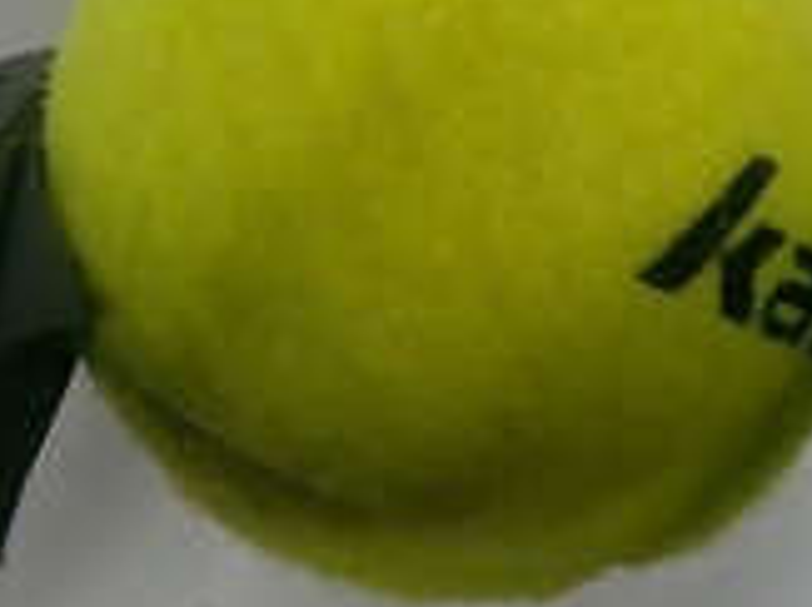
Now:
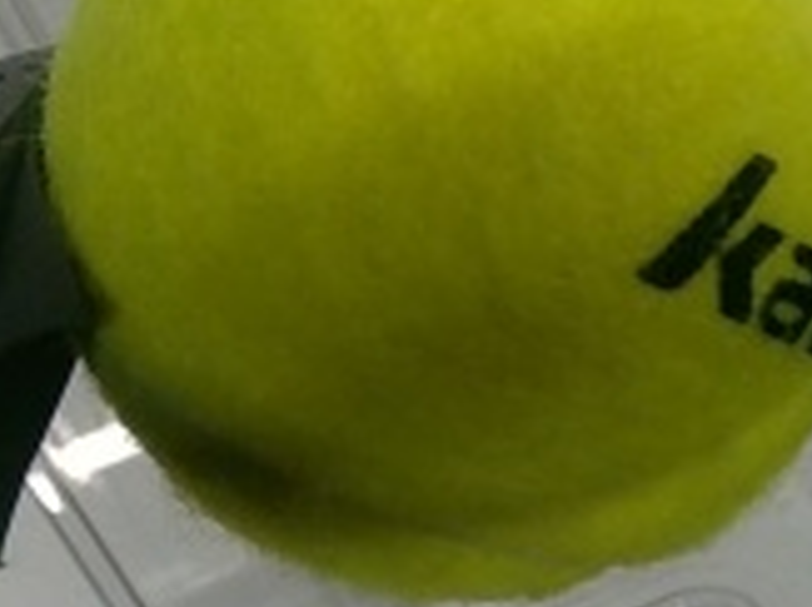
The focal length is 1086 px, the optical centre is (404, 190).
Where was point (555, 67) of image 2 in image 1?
moved
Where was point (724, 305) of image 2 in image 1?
on the gripper
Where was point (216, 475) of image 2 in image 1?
on the gripper
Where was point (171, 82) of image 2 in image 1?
moved
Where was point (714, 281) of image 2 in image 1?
on the gripper
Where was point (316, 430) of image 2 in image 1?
on the gripper
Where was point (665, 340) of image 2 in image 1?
on the gripper
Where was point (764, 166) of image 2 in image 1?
on the gripper
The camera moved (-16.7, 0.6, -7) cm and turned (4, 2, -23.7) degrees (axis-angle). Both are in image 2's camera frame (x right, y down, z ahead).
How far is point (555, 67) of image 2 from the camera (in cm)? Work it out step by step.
Match in image 1: it moved, so can't triangulate
Estimated depth ≈ 5.4 cm
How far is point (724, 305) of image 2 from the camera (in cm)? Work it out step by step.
Match in image 1: it moves with the camera, so can't triangulate
Estimated depth ≈ 5.7 cm
